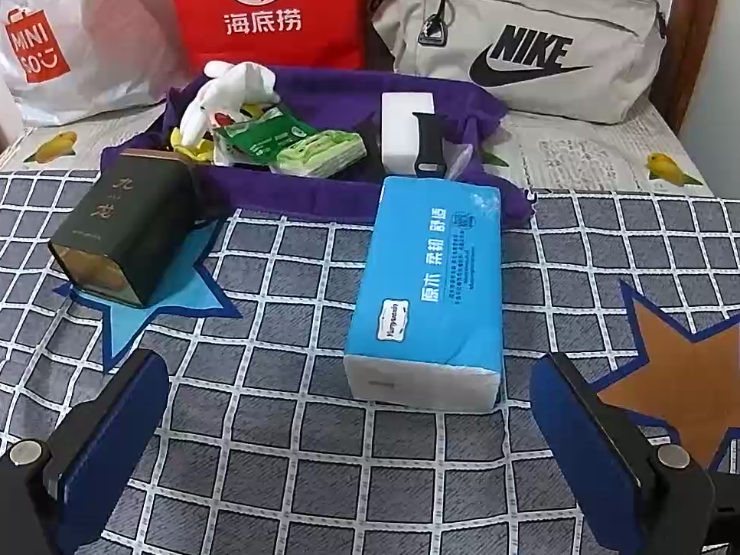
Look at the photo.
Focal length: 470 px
### Do you think the tissue pack seen at x=432, y=286 is narrow enough for the gripper fingers if they open to 100 millimetres? Reply YES or NO.
YES

### Toward the tin seen at x=126, y=225, how far does the tissue pack seen at x=432, y=286 need to go in each camera direction: left/right, up/down, forward/back? Report lengths in mm.
214 millimetres to the left, 36 millimetres up, 49 millimetres forward

